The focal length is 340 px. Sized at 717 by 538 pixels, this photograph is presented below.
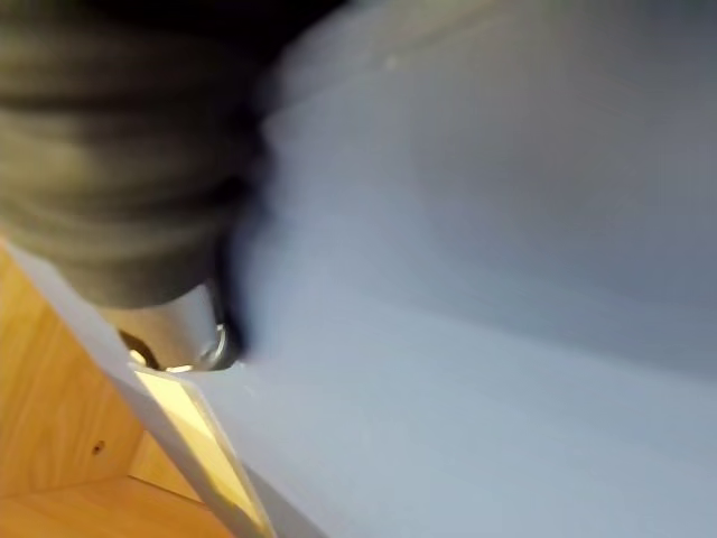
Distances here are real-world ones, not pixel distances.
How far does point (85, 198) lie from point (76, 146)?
1.6 cm

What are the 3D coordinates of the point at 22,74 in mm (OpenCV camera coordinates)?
(-47, -30, 48)

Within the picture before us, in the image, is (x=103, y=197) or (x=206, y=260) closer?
(x=103, y=197)

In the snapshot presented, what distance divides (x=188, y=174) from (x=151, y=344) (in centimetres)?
8.3

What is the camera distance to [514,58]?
0.07m

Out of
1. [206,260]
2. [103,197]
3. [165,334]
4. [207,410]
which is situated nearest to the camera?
[103,197]

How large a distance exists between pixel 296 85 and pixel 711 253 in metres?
0.09

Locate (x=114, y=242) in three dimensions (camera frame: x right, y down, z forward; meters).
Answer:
(-0.058, -0.010, 0.085)

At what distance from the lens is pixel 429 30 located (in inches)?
1.97

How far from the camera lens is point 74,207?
7.3 cm

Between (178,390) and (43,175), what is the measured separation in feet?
0.43

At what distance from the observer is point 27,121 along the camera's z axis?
0.05 meters

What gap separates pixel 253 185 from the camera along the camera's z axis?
0.303 ft

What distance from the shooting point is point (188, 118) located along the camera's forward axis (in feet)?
0.20

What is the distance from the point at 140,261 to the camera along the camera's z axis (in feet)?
0.30

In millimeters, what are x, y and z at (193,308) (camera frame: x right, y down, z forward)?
(-54, 9, 119)

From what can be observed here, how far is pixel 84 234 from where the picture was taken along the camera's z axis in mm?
80

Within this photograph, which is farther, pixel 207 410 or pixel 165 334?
pixel 207 410

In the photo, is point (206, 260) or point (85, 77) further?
point (206, 260)

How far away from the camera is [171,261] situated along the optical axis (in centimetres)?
9.6

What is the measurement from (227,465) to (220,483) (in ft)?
0.18

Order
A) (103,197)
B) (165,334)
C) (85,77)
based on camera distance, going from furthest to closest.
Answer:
1. (165,334)
2. (103,197)
3. (85,77)
